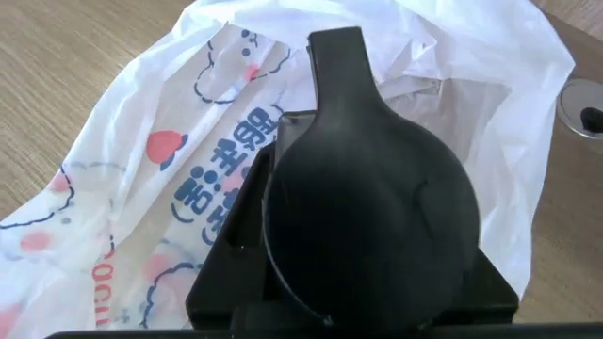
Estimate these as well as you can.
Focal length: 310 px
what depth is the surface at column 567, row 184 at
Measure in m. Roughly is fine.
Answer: 0.22
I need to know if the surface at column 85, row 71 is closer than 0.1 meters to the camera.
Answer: No
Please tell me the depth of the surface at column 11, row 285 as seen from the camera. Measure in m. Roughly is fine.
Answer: 0.15
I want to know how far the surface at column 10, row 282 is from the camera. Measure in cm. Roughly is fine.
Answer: 15
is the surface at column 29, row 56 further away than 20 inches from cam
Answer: No
